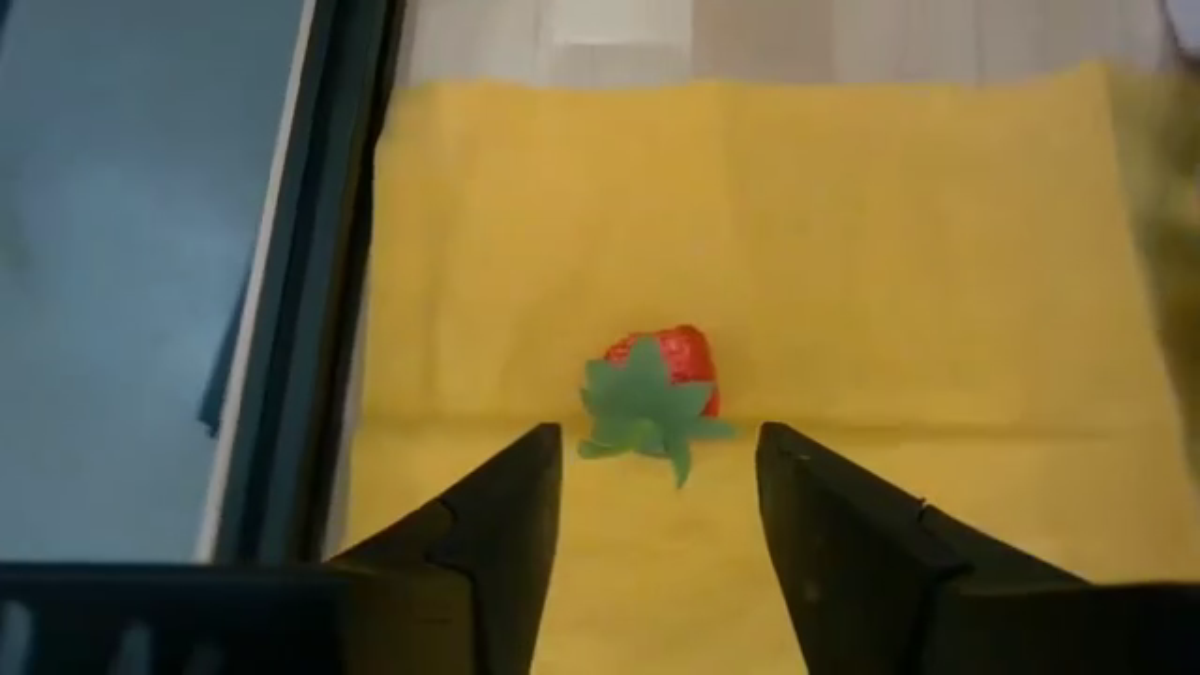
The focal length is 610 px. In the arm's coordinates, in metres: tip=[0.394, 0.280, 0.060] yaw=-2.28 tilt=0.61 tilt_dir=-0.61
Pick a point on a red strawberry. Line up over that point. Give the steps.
Red strawberry: at (660, 390)
Going straight down, the gripper lands at: (659, 471)
Error right in the picture ≈ 0.001 m
Error up in the picture ≈ 0.018 m
Picture right, in the arm's axes = (cos(yaw), sin(yaw)) = (cos(-2.28), sin(-2.28)) = (-0.651, -0.759)
Picture up, in the arm's axes = (-sin(yaw), cos(yaw)) = (0.759, -0.651)
Move = error right × picture right + error up × picture up = 0.001 × (-0.651, -0.759) + 0.018 × (0.759, -0.651) = (0.013, -0.012) m
New position = tip + move = (0.394, 0.280) + (0.013, -0.012) = (0.407, 0.268) m
Distance to move = √(0.013² + (-0.012)²) = 0.018 m
Lined up to begin with (within 0.02 m)? 0.018 < 0.02, so yes
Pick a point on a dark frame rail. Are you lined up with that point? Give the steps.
Dark frame rail: at (310, 282)
Going straight down, the gripper lands at: (659, 471)
Error right in the picture ≈ -0.100 m
Error up in the picture ≈ 0.054 m
Picture right, in the arm's axes = (cos(yaw), sin(yaw)) = (cos(-2.28), sin(-2.28)) = (-0.651, -0.759)
Picture up, in the arm's axes = (-sin(yaw), cos(yaw)) = (0.759, -0.651)
Move = error right × picture right + error up × picture up = -0.100 × (-0.651, -0.759) + 0.054 × (0.759, -0.651) = (0.106, 0.041) m
New position = tip + move = (0.394, 0.280) + (0.106, 0.041) = (0.500, 0.321) m
Distance to move = √(0.106² + 0.041²) = 0.114 m
Lined up (within 0.02 m)? 0.114 ≥ 0.02, so no
